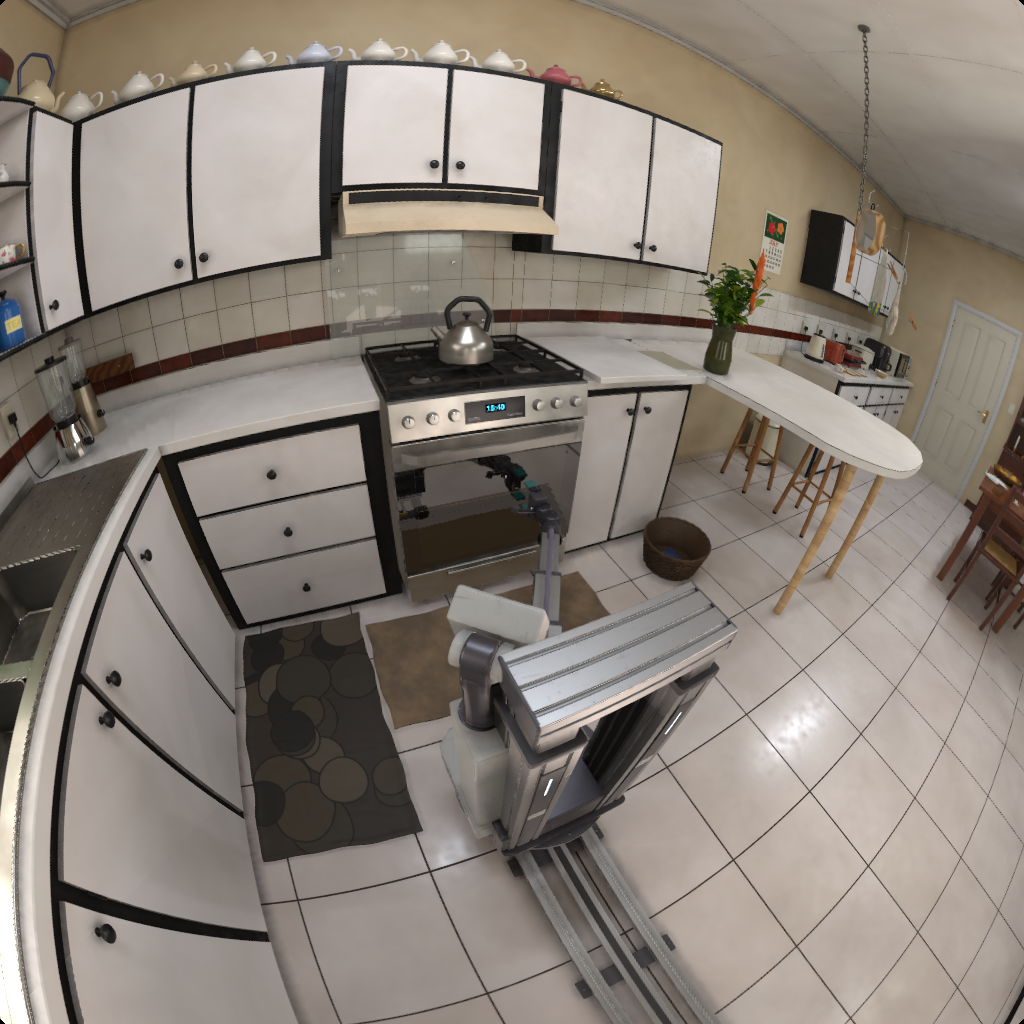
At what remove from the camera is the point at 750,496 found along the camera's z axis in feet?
8.876

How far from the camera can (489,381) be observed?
1460 mm

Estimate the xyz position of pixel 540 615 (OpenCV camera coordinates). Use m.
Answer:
(0.035, 0.126, 0.520)

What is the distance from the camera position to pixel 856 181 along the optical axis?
2170 millimetres

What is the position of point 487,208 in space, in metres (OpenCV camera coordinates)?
(-0.088, -1.085, 1.290)

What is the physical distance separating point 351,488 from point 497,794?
44.37 inches

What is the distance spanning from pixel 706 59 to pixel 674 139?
0.995 m

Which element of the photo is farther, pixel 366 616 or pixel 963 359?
pixel 963 359

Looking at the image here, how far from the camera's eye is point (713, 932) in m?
0.741

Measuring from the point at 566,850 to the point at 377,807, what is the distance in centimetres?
58.8

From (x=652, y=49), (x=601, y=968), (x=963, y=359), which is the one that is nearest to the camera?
(x=601, y=968)

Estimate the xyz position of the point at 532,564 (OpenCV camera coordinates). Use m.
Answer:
(0.092, 0.236, 1.945)

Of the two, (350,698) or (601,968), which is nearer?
(601,968)

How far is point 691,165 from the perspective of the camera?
4.818 feet

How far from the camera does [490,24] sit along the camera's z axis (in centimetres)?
101.8

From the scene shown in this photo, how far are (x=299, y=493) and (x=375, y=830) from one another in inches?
44.63

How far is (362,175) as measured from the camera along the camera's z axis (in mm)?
1092

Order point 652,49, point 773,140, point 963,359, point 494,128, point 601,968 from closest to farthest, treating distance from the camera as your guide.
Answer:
point 601,968
point 494,128
point 652,49
point 773,140
point 963,359

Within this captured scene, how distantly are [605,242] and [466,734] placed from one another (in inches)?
72.73

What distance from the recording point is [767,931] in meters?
0.701

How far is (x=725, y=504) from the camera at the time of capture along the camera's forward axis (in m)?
2.600

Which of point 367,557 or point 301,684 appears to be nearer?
point 301,684

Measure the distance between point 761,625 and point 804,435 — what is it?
911 millimetres
